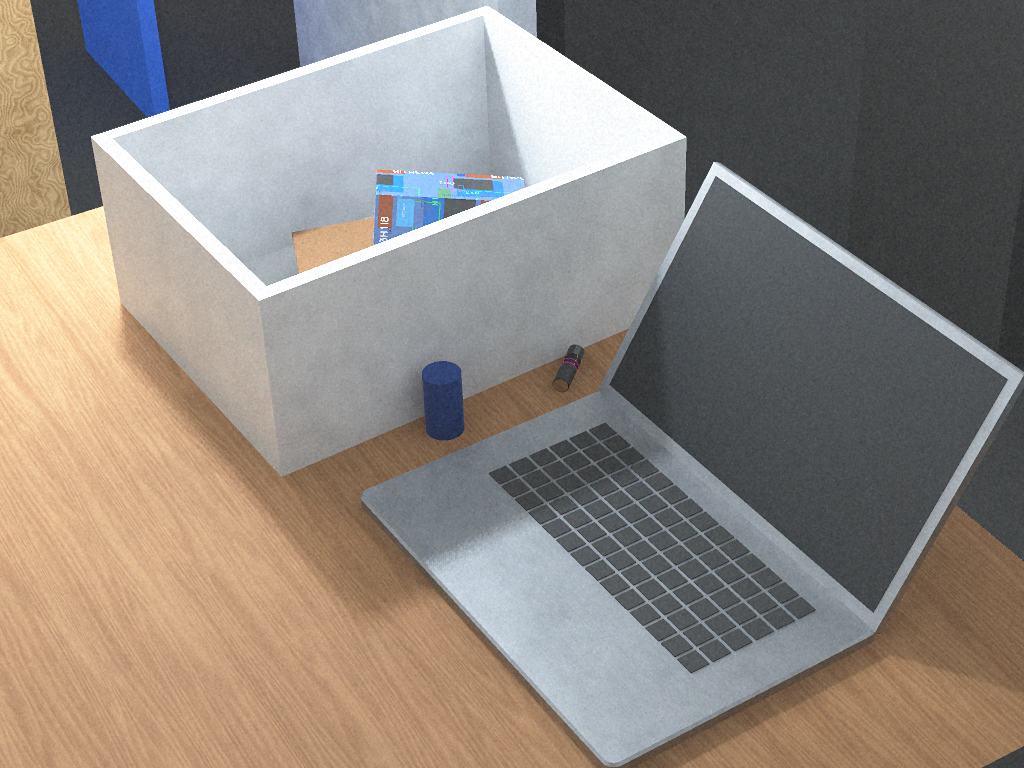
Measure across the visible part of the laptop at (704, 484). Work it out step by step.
True span ≈ 39.1 cm
Endpoints: (509, 668), (909, 293)
Span in pixels = √((909 - 509)² + (668 - 293)²) = 548 px
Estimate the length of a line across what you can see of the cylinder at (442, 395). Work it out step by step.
True span ≈ 6.5 cm
Endpoints: (440, 361), (445, 440)
Span in pixels = √((445 - 440)² + (440 - 361)²) = 79 px
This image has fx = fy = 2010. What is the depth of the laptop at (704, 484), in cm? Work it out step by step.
Depth = focal length × true span / span in pixels = 2010 × 39.1 / 548 = 143.4 cm
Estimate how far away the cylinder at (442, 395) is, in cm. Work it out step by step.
Depth = focal length × true span / span in pixels = 2010 × 6.5 / 79 = 165.4 cm
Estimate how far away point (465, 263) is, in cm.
159.4
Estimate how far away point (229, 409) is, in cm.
164.6
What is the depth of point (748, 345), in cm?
154.1
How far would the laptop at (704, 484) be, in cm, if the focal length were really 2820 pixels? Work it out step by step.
Depth = focal length × true span / span in pixels = 2820 × 39.1 / 548 = 201.2 cm
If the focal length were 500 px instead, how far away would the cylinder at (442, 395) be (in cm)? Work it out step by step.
Depth = focal length × true span / span in pixels = 500 × 6.5 / 79 = 41.1 cm
